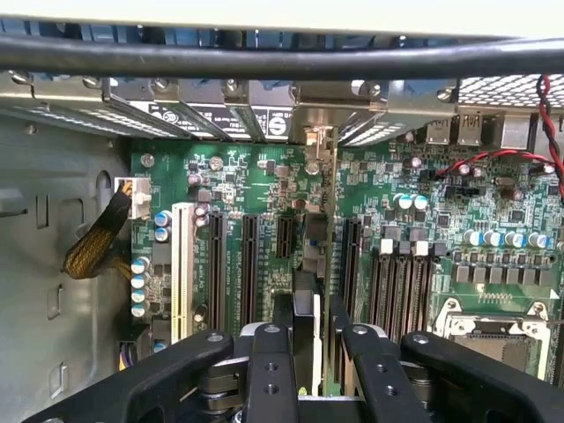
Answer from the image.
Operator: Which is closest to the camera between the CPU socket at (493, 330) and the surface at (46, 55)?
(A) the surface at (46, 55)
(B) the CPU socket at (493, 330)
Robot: A
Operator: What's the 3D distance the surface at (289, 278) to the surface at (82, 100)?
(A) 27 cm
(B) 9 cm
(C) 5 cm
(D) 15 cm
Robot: D
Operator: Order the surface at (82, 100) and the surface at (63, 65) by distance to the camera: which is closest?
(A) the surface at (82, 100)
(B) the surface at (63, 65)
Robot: B
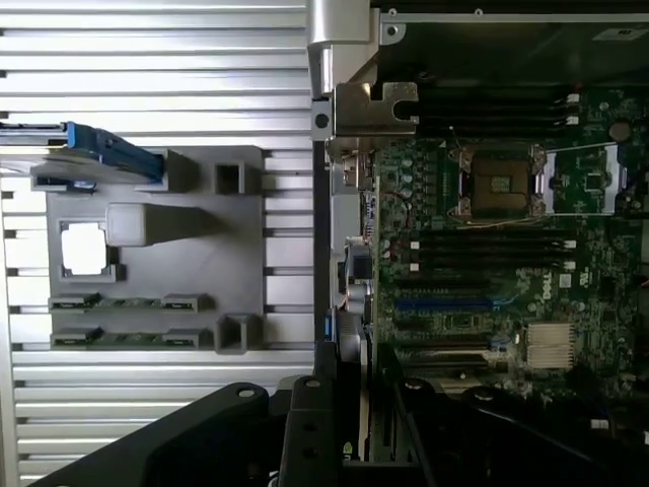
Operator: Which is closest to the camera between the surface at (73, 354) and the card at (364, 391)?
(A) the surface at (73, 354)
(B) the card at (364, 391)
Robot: B
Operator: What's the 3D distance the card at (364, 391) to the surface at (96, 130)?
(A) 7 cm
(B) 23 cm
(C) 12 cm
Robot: B
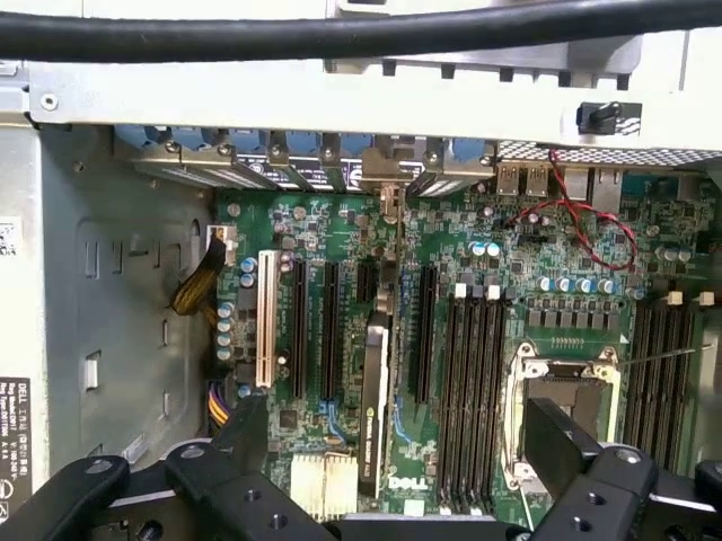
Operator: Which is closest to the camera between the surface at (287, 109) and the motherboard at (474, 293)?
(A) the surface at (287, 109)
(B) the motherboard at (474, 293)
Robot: A
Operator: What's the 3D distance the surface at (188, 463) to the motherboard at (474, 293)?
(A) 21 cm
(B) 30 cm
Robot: A
